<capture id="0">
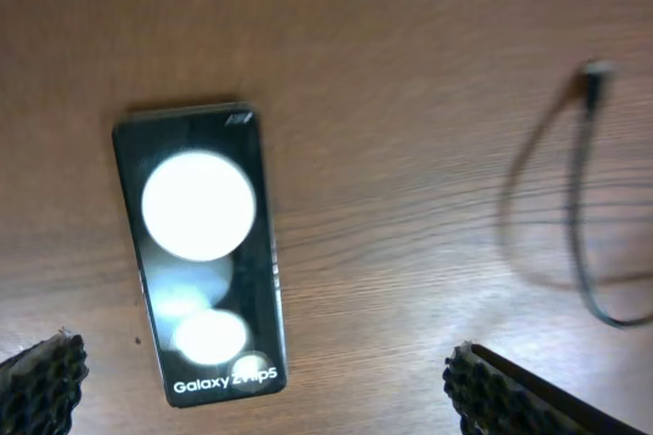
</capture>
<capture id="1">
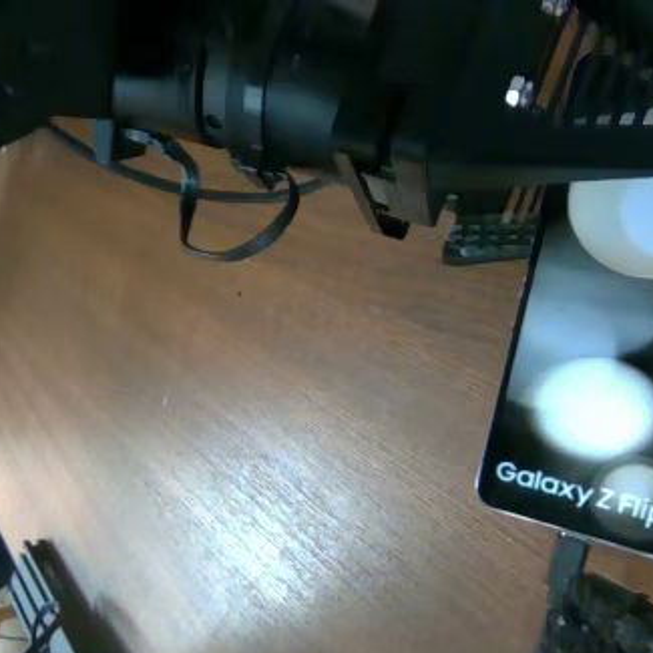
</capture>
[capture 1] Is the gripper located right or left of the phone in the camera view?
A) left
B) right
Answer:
A
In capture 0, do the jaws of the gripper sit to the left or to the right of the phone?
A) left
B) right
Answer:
B
